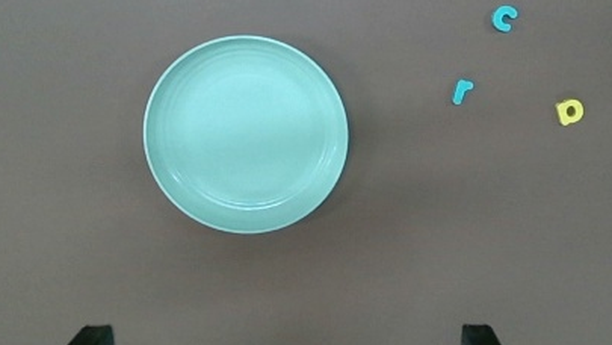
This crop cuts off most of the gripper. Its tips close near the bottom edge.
Would the gripper still be short of the green plate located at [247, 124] after advancing 20cm in the direction it points?
Yes
Which way should you move, and how far in each direction, so you point directly at the green plate?
7.0cm left and 1.6cm up, roughly.
